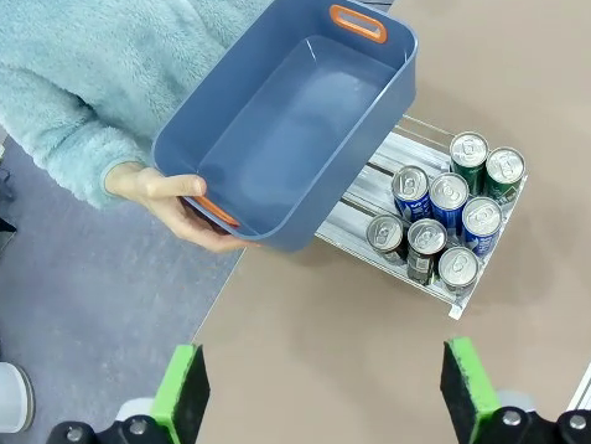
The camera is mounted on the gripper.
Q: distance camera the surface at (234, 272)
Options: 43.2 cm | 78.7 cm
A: 78.7 cm
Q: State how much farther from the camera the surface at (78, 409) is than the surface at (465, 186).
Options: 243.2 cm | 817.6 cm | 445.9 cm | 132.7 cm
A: 132.7 cm
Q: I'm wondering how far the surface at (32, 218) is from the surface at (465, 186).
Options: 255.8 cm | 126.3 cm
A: 255.8 cm
